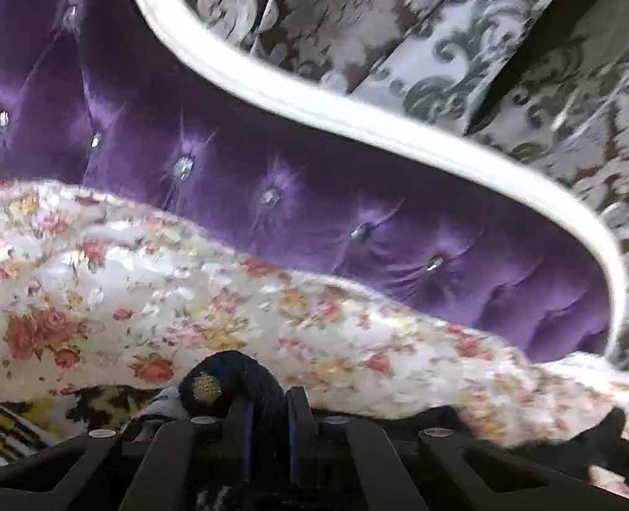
Guess how far the spot at (117, 157) is from the lens. (in inches) Reply in plain English.
It's roughly 15.5 inches from the lens.
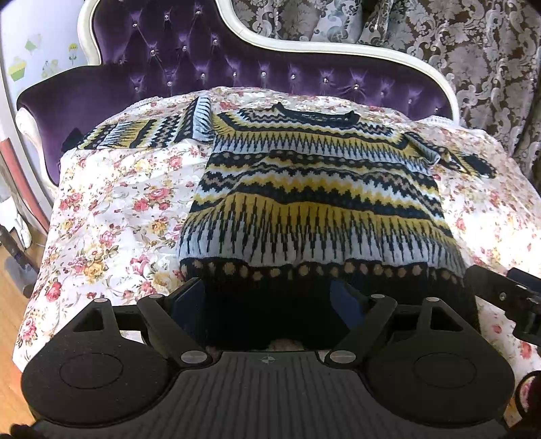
Guess how far the spot at (106, 137) is from the lens. (in inches) Reply in plain English.
It's roughly 15.5 inches from the lens.
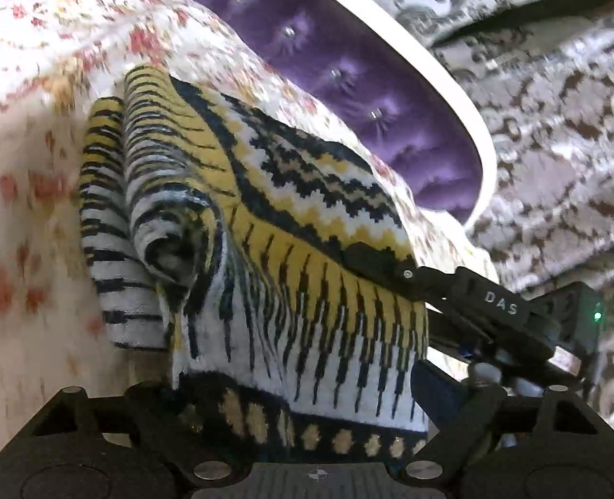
Guess how far the spot at (397, 476) is from the lens. (in inches) Reply in plain English.
It's roughly 2.2 inches from the lens.
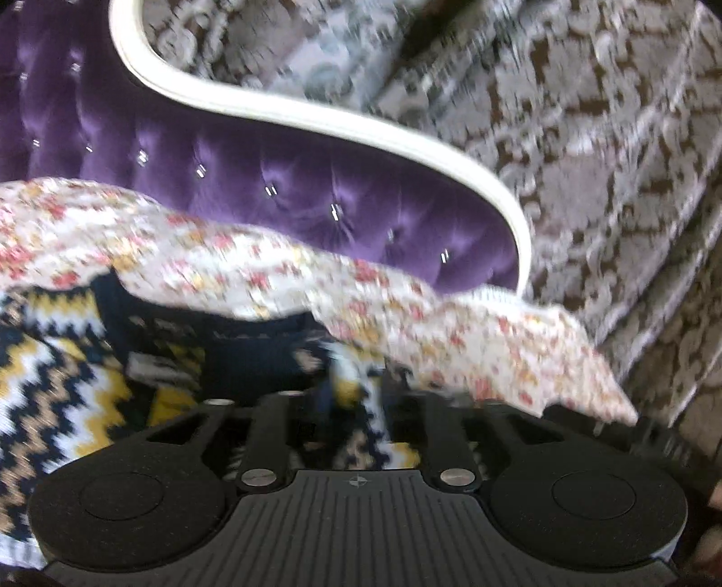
Guess how far the spot at (596, 228) is from the lens. (in inches) Reply in plain English.
It's roughly 19.7 inches from the lens.
